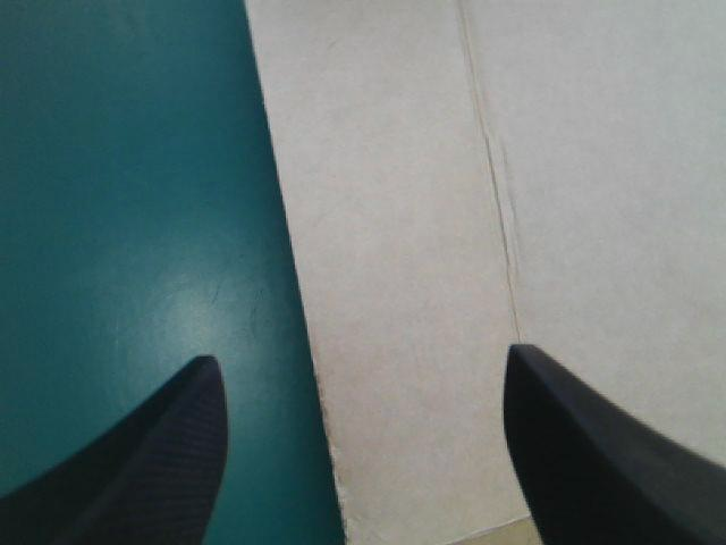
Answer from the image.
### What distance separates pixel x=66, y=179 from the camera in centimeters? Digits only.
29.1

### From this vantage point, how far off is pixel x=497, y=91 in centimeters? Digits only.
26.5

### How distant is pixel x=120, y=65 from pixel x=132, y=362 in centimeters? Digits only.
15.2

